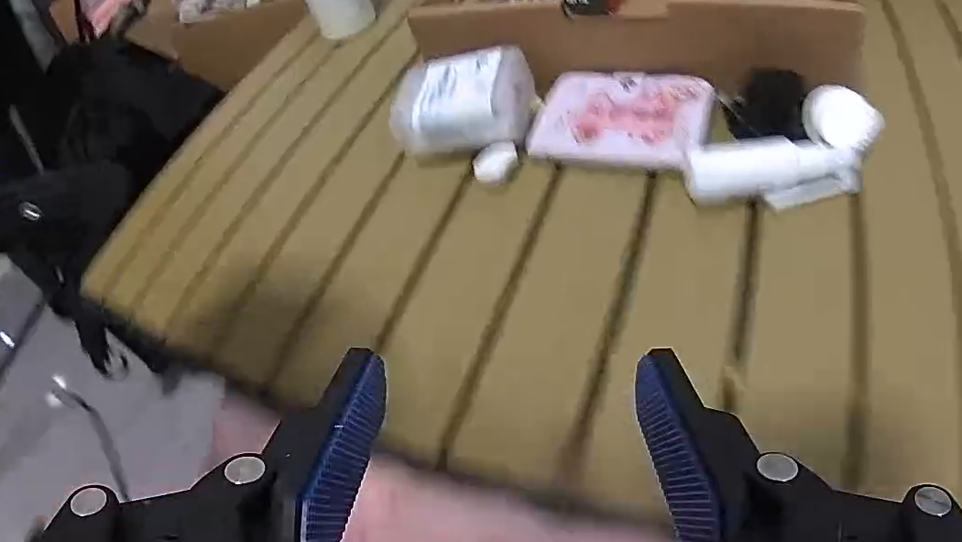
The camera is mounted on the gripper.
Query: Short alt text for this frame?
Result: Gripper over table with assorted small items
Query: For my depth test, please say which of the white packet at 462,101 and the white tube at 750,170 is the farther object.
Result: the white packet
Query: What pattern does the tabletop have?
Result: It has long dark grooves running between tan slats.
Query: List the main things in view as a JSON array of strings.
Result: ["slatted table", "cardboard box", "clear container with white label", "flat pink and white pack", "white tube-shaped item", "round white item", "small white item", "dark fuzzy item", "black bag", "gripper fingers"]
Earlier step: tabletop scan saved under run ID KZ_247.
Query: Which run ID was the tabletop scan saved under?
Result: KZ_247
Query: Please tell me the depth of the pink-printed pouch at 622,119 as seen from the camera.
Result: 326mm
